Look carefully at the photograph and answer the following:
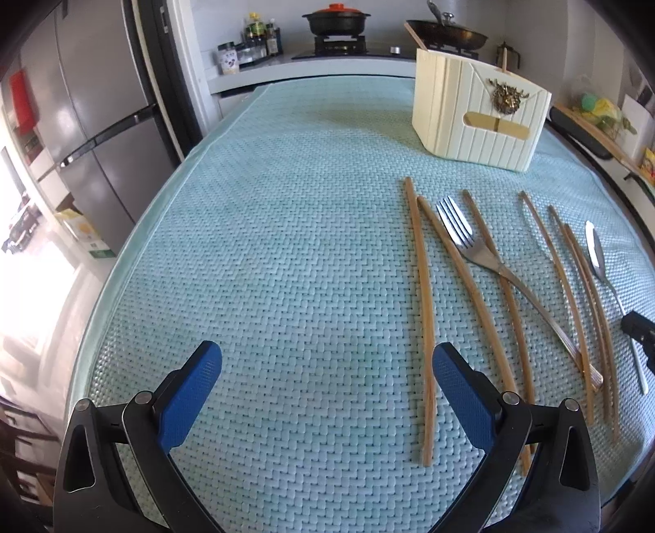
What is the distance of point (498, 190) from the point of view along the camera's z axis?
21.3 centimetres

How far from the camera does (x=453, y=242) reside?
177 mm

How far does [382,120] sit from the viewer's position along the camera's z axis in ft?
1.070

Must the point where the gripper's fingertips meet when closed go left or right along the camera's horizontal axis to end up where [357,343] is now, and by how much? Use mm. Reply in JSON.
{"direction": "right", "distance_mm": 19}

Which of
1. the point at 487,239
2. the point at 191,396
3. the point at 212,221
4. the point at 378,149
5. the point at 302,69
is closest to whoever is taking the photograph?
the point at 191,396

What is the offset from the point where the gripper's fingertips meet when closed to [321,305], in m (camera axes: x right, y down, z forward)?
(-0.002, -0.014, 0.027)

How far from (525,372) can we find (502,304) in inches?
2.03

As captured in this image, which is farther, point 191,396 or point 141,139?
point 141,139

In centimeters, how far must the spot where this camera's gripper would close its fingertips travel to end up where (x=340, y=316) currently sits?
2.4

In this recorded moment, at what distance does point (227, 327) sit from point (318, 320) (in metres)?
0.059

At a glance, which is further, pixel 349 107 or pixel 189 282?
pixel 349 107

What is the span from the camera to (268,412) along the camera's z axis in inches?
4.67

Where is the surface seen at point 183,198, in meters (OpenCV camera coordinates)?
(-0.161, -0.083, 0.245)

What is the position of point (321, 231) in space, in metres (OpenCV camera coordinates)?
(-0.003, -0.031, 0.196)

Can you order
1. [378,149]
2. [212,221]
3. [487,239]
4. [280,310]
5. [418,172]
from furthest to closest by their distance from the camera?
[378,149], [418,172], [212,221], [487,239], [280,310]

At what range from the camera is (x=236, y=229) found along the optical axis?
20.6cm

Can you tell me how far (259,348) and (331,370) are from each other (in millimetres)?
44

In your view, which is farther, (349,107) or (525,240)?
(349,107)

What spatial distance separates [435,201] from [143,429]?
24.8 cm

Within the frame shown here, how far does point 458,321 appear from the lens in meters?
0.142

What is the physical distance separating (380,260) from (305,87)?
21.54 inches

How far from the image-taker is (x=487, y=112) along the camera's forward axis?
0.628ft

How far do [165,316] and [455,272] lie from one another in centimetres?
21.4

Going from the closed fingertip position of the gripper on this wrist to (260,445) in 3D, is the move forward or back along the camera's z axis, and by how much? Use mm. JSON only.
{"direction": "back", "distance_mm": 23}

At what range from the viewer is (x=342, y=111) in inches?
14.12

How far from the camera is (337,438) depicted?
0.109m

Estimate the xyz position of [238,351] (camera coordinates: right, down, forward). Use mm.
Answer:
(-53, 48, 141)
